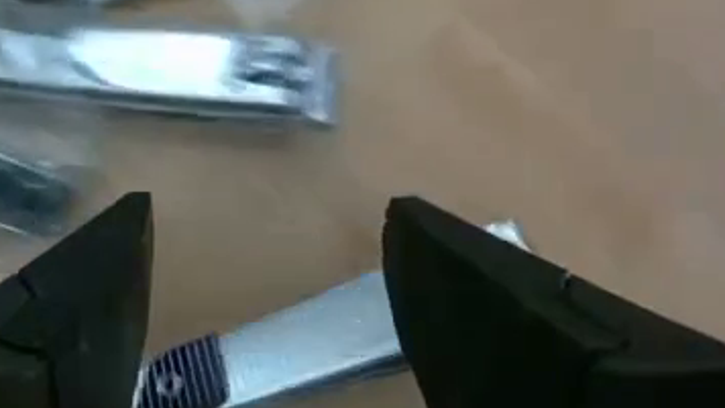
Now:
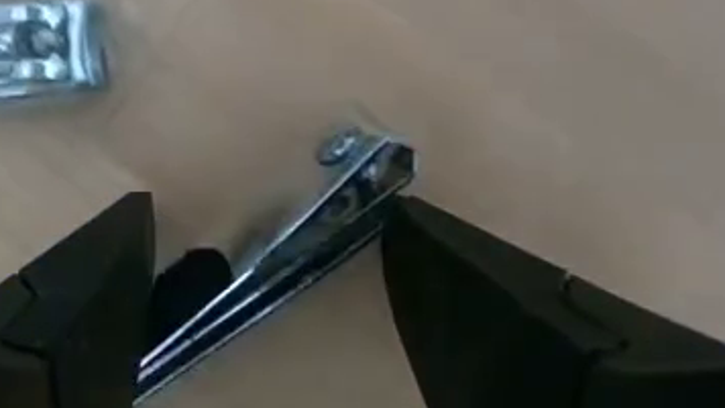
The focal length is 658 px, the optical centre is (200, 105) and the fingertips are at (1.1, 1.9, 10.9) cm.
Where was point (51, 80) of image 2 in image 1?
[295, 112]
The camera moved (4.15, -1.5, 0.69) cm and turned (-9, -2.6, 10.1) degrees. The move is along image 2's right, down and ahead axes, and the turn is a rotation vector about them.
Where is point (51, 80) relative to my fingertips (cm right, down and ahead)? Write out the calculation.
In image 1: (295, 112)
Lens distortion: small
With the camera's turn undone = (295, 112) rotated by (9, 2.6, -10.1) degrees = (318, -12)
Shift in x = 318 - 51 = 267 px
Pixels from centre = 318 - 200 = 118 px
Depth = (focal length * move right - pixels from centre * move ahead) / shift = (658 * 4.15 - 118 * 0.69) / 267 = (2730.7 - 81.42) / 267 = 2649.28 / 267 = 9.9 cm
Right of the camera = (x - centre x) * depth / focal length = (51 - 200) * 9.9 / 658 = -2.2 cm
Down from the camera = (y - centre y) * depth / focal length = (80 - 105) * 9.9 / 658 = -0.4 cm
From the fingertips = (right, down, depth) - fingertips = (-2.2, -0.4, 9.9) - (1.1, 1.9, 10.9) = (-3.3, -2.3, -1.0) cm
Between the fingers? no
